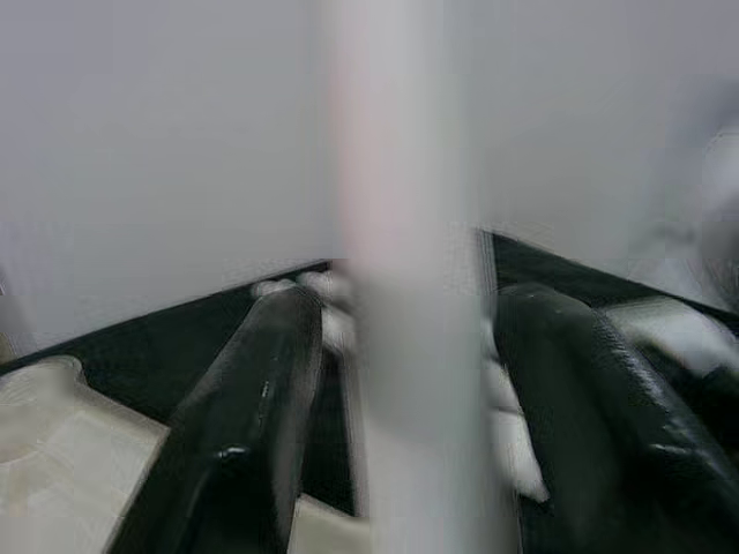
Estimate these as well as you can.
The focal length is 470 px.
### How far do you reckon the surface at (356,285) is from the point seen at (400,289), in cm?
0.9 cm

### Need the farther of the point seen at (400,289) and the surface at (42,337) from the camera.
The surface at (42,337)

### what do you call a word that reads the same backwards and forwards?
a palindrome

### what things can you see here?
there are two dark gripper fingers, a blurry pale upright object, some white pieces, a dark surface and a light grey backdrop.

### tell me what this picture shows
it's a blurry close-up of two dark gripper fingers on either side of a pale upright object, with white pieces on a dark surface behind.

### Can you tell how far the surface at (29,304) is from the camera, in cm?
44.2 cm

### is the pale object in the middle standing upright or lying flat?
it looks upright, running vertically through the view.

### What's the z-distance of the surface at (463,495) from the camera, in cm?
8.7 cm

